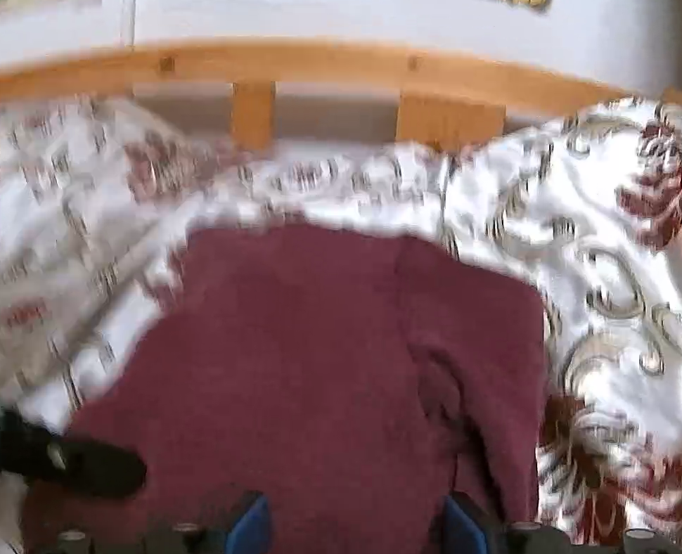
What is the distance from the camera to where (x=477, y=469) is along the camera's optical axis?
0.16 meters

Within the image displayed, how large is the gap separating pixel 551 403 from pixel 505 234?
16.8 centimetres

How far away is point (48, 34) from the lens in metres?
0.63

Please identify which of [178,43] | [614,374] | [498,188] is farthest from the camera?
[178,43]

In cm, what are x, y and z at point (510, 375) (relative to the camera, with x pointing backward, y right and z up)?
(-19.9, 6.8, -3.8)

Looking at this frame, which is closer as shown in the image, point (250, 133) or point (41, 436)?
point (41, 436)

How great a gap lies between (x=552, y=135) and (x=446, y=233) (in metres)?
0.18

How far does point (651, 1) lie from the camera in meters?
0.53

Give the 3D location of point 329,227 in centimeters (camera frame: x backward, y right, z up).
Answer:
(-37.9, -0.8, 3.6)

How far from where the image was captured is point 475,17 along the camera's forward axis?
579 mm

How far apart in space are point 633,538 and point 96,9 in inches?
31.46

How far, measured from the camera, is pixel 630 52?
558 mm

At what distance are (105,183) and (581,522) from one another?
0.54 metres

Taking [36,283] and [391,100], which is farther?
[391,100]

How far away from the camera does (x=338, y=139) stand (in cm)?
61.9

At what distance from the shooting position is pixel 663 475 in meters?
0.18

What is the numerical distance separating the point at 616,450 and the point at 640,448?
0.040ft

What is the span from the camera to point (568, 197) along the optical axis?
0.39 meters

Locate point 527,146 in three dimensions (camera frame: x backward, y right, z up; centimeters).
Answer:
(-47.4, 17.5, 13.1)

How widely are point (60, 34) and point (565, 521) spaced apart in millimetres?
815

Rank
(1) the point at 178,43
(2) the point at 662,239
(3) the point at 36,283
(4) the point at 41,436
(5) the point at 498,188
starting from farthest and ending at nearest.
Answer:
(1) the point at 178,43 > (5) the point at 498,188 > (3) the point at 36,283 > (2) the point at 662,239 > (4) the point at 41,436

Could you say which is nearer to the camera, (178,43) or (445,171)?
(445,171)

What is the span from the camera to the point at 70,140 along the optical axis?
53.7 cm
